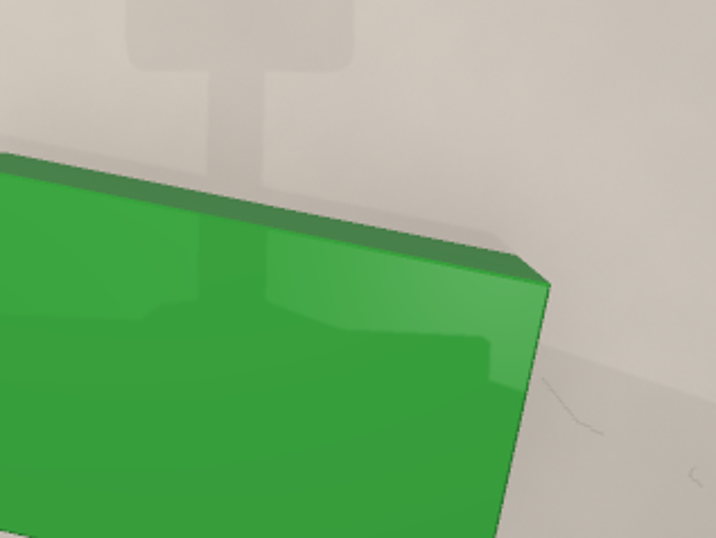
Q1. Looking at this photo, what's the depth of the surface at (418, 3)?
A1. 39.6 centimeters

Q2. Estimate how far from the lens the surface at (495, 213) is.
A2. 40.1 centimeters

Q3. Check which of the surface at (59, 385) and the surface at (44, 116) is farther from the camera.
A3. The surface at (44, 116)

